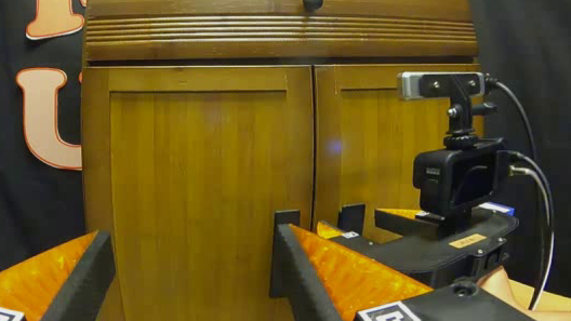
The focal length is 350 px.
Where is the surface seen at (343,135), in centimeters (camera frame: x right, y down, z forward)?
(7.4, -3.3, 43.8)

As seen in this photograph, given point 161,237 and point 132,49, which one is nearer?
point 132,49

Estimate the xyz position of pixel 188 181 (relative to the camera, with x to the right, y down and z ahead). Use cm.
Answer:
(-11.2, 3.0, 39.9)

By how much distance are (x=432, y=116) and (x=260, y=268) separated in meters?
0.325

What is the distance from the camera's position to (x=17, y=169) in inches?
31.52

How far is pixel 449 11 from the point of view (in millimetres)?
447

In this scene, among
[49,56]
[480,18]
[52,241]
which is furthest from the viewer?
[480,18]

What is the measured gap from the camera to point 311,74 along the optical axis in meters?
0.416

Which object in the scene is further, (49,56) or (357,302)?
(49,56)

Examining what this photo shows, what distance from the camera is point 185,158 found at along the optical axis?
39.3cm

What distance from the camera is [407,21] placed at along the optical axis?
0.434m

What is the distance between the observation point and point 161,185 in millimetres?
391

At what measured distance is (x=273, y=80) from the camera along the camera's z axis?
1.312 feet

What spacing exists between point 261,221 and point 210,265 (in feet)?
0.307

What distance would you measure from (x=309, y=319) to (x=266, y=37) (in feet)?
1.202

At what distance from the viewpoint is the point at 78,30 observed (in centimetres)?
74.8

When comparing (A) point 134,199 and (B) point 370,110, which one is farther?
(B) point 370,110

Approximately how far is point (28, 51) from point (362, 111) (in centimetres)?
90.0

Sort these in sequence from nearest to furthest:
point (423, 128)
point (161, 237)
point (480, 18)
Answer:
1. point (161, 237)
2. point (423, 128)
3. point (480, 18)

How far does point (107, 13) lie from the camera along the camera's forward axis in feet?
1.115

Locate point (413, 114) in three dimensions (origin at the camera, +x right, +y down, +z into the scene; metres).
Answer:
(0.179, -0.061, 0.455)

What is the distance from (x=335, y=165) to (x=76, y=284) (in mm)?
370

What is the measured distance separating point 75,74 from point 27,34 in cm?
21.6
